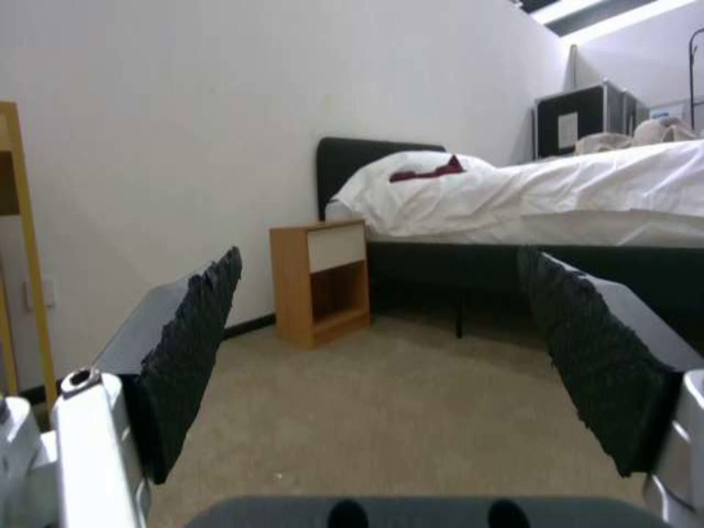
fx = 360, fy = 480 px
For this image, determine the depth of point (396, 57). In meters, please. A rough figure will do.
2.8 m.

Depth-wise, point (23, 37) or point (541, 415): which comes first?
Point (541, 415).

how about point (446, 108), is it farther than 7.1 m from the camera
Reply YES or NO.
NO.

